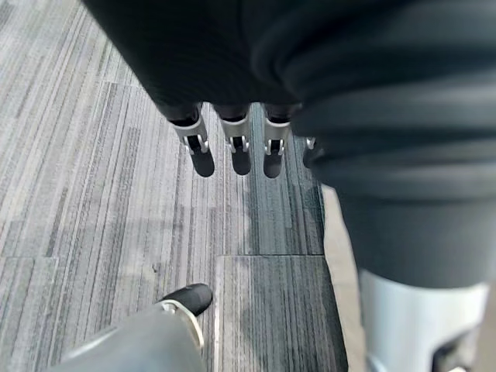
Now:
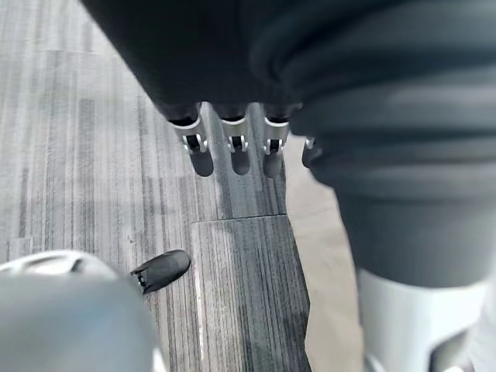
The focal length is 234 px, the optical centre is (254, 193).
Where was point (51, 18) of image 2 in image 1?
[111, 55]
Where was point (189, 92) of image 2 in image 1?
on the gripper
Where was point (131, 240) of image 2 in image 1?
[155, 269]
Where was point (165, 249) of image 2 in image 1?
[188, 282]
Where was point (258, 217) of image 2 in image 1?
[286, 255]
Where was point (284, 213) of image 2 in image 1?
[313, 254]
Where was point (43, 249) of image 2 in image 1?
[67, 271]
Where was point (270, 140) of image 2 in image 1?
on the gripper
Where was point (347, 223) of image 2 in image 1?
on the gripper
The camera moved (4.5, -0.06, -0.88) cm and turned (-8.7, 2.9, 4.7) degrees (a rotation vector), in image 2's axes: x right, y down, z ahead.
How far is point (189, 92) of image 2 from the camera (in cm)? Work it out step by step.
Same point in image 1: it moves with the camera, so can't triangulate
Depth by eye ≈ 8.3 cm
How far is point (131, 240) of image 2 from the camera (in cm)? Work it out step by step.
Same point in image 1: (155, 269)
Lens distortion: small
With the camera's turn undone = (155, 269) rotated by (8.7, -2.9, -4.7) degrees = (150, 241)
Parallax in x = 150 - 131 = 19 px
Pixels from centre = 150 - 254 = -104 px
Depth = (focal length × move right - pixels from centre × move ahead) / parallax = (234 × 4.5 - (-104) × (-0.88)) / 19 = (1053 - 91.52) / 19 = 961.48 / 19 = 50.6 cm
